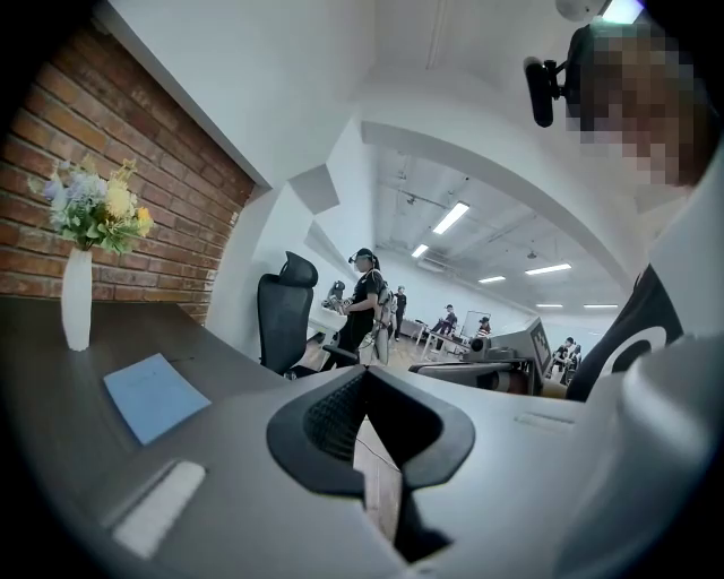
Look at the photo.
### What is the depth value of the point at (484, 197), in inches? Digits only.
89.8

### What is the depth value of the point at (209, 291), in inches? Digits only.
27.3

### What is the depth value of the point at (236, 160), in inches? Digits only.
20.1

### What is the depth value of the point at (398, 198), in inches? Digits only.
126.3

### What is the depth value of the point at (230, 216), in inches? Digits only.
26.5

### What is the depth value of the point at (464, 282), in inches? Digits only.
185.3

